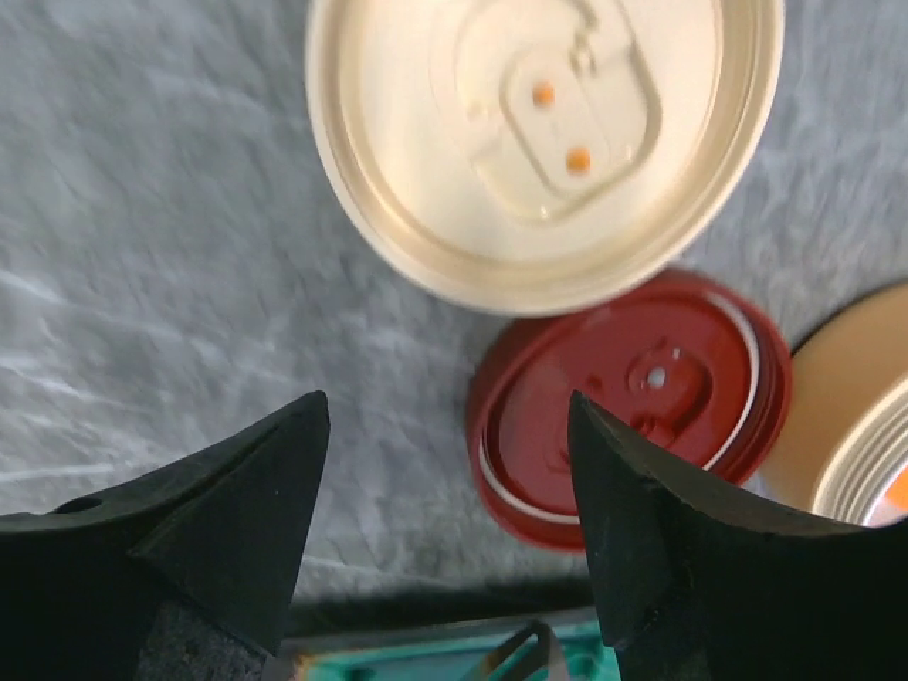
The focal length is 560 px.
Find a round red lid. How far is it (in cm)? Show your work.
Pixel: (678, 355)
Endpoints: (472, 467), (780, 339)
Apparent size = sqrt((780 - 472)**2 + (467 - 339)**2) = 334 px
Actual size ~ 11.2 cm
Depth = focal length * actual size / apparent size = 560 * 11.2 / 334 = 18.8 cm
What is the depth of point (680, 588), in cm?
7.0
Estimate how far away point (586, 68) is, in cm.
14.5
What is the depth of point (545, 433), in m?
0.202
